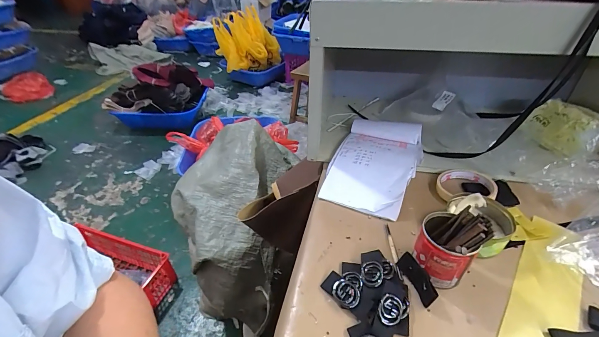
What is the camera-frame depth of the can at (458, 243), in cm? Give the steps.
Edge pixels: (485, 217), (434, 286)
True size across the line of sight ≈ 10.5 cm
Size in the image = sqrt((485 - 434)^2 + (286 - 217)^2) = 86 px
Focal length ≈ 290 px
Distance from the camera = focal length * true size / size in the image = 290 * 10.5 / 86 = 35.4 cm
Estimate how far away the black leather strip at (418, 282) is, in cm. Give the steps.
Edge pixels: (401, 255), (433, 301)
True size across the line of sight ≈ 6.7 cm
Size in the image = sqrt((433 - 401)^2 + (301 - 255)^2) = 56 px
Distance from the camera = focal length * true size / size in the image = 290 * 6.7 / 56 = 34.7 cm
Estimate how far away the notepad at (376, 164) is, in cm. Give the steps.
Edge pixels: (395, 122), (362, 212)
True size across the line of sight ≈ 17.7 cm
Size in the image = sqrt((395 - 362)^2 + (212 - 122)^2) = 96 px
Distance from the camera = focal length * true size / size in the image = 290 * 17.7 / 96 = 53.5 cm
